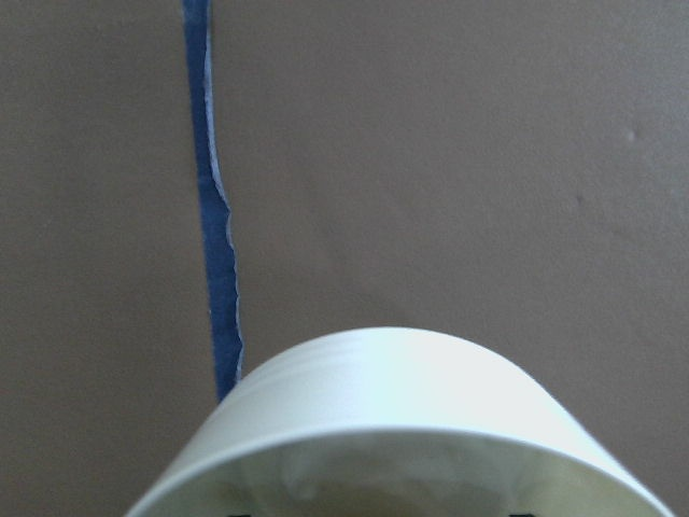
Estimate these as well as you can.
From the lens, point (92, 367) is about 16.4 centimetres away.
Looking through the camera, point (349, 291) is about 16.6 centimetres away.
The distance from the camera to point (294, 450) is 13.8 centimetres.
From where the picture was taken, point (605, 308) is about 16.7 centimetres away.
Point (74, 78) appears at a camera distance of 16.8 centimetres.
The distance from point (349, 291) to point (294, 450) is 5.3 centimetres.
